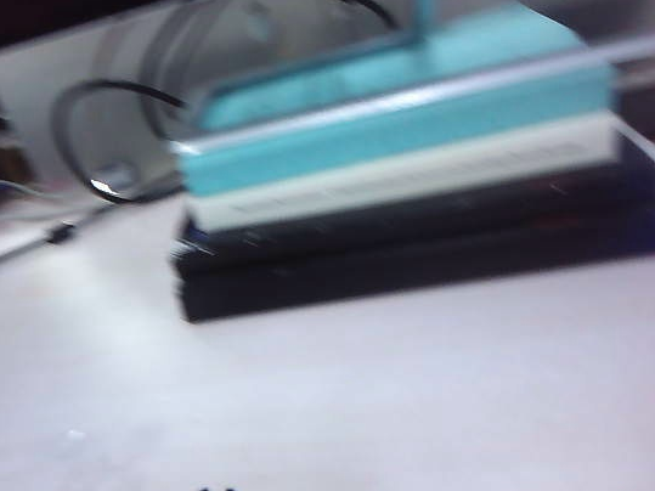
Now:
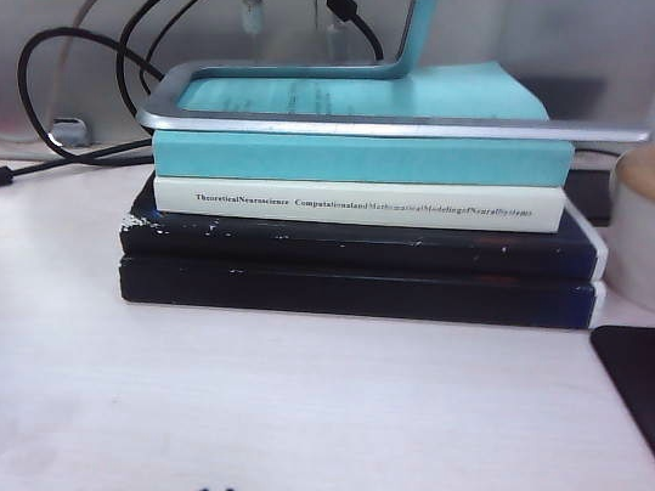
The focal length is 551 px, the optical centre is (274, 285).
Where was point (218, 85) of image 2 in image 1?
[235, 98]
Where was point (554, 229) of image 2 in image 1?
[609, 155]
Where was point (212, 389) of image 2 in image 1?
[282, 392]
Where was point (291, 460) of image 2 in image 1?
[370, 448]
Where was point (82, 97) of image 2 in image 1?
[119, 143]
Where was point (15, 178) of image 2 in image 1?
[74, 231]
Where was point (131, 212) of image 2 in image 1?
[179, 239]
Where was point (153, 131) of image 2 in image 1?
[178, 157]
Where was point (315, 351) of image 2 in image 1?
[379, 336]
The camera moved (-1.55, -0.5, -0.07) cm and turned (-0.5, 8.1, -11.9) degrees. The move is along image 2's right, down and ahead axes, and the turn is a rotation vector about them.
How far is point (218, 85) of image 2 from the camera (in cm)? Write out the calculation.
Match in image 1: (235, 98)
Lens distortion: small
Without the rotation = (235, 98) rotated by (0.5, -8.1, 11.9) degrees = (197, 78)
Disparity in x = 197 - 218 = -21 px
Pixels from centre = 197 - 274 = -77 px
Depth = (focal length · move right - pixels from centre · move ahead) / disparity = (551 · (-1.55) - (-77) · (-0.07)) / (-21) = (-854.05 - 5.39) / (-21) = -859.44 / (-21) = 40.9 cm
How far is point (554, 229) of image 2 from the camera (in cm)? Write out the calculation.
Match in image 1: (609, 155)
Lens distortion: small
Without the rotation = (609, 155) rotated by (0.5, -8.1, 11.9) degrees = (529, 219)
Disparity in x = 529 - 554 = -25 px
Pixels from centre = 529 - 274 = 255 px
Depth = (focal length · move right - pixels from centre · move ahead) / disparity = (551 · (-1.55) - 255 · (-0.07)) / (-25) = (-854.05 - (-17.85)) / (-25) = -836.2 / (-25) = 33.4 cm
